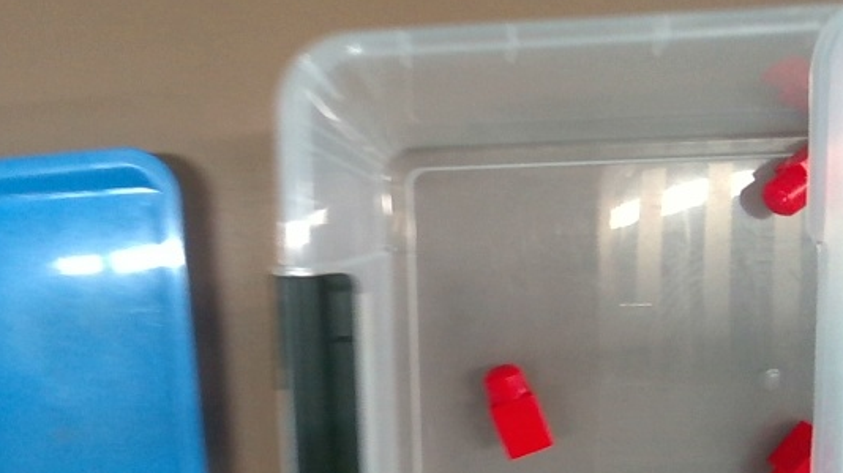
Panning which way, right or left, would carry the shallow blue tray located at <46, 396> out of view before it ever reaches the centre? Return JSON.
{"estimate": "right"}

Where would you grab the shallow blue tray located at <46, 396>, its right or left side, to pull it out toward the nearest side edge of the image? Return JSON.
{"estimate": "left"}

